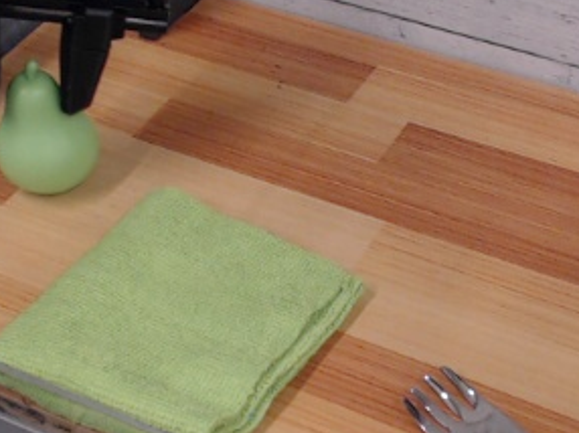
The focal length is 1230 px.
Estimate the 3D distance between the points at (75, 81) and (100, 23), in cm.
2.9
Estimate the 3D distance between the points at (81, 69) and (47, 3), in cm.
2.8
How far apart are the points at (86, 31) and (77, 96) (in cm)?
3.1
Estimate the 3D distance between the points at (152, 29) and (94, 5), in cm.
2.7
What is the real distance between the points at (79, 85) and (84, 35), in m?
0.024
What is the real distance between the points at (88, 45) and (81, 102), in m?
0.028
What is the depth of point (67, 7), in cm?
46.5
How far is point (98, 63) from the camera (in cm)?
47.4
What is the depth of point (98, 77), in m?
0.478
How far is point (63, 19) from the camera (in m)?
0.468
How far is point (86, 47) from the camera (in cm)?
46.8
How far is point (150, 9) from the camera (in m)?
0.472
